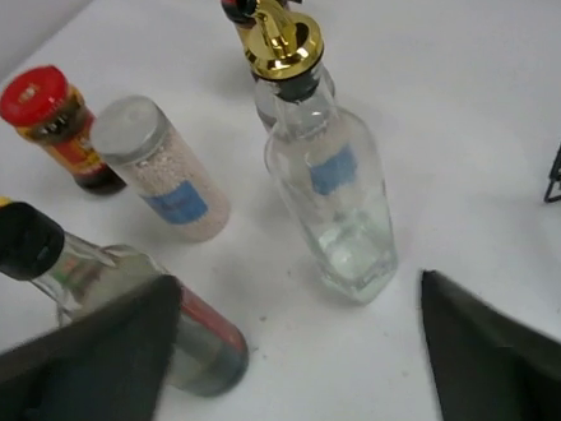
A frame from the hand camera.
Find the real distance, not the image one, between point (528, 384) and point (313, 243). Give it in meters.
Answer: 0.276 meters
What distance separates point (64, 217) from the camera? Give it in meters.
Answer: 0.557 meters
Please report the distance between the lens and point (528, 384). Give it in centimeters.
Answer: 7.1 centimeters
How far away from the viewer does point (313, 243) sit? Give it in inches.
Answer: 13.7 inches
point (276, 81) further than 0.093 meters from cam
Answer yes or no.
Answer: yes
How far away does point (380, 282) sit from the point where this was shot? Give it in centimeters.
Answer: 41.1 centimeters
